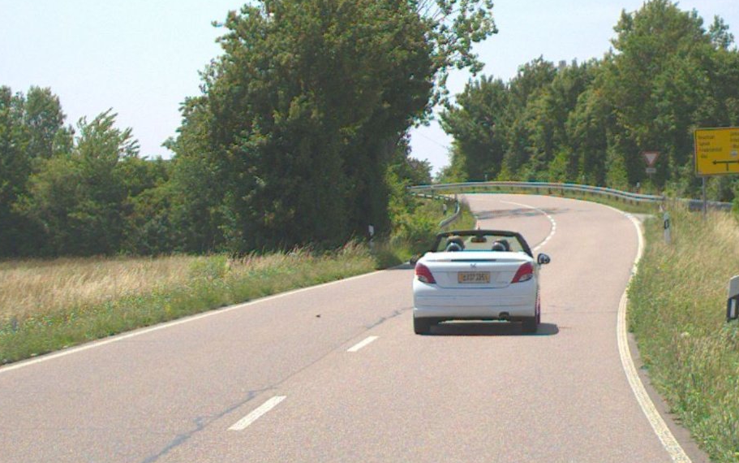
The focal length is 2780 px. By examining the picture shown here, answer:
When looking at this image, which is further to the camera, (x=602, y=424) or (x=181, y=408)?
(x=181, y=408)

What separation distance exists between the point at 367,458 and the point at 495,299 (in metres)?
17.6

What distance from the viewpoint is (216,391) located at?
25.4 metres

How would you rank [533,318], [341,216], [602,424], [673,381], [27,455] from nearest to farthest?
[27,455]
[602,424]
[673,381]
[533,318]
[341,216]

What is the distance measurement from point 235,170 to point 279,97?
3120mm

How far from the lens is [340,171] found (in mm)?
76174

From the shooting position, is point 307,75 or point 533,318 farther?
point 307,75

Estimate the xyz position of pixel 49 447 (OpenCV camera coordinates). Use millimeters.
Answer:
(-2248, 1512, 19588)

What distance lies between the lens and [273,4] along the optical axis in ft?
258

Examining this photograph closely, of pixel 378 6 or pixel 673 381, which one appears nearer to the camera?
pixel 673 381

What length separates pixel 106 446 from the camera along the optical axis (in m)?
19.4

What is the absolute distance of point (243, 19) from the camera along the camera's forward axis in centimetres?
7947

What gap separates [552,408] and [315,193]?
52.1 meters

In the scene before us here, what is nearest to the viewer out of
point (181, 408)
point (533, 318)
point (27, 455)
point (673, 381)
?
point (27, 455)

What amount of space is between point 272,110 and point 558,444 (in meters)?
57.8

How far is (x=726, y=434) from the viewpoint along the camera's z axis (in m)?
19.6

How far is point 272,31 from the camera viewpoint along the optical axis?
77.3 meters

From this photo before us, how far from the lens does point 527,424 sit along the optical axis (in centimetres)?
2171

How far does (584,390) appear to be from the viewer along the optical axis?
25377mm

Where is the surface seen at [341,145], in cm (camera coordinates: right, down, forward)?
(-76, -233, 7658)

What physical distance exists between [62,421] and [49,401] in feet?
6.73

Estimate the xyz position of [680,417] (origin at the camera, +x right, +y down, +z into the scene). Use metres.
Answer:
(2.49, 1.48, 22.19)

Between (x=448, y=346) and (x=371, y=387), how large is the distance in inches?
275
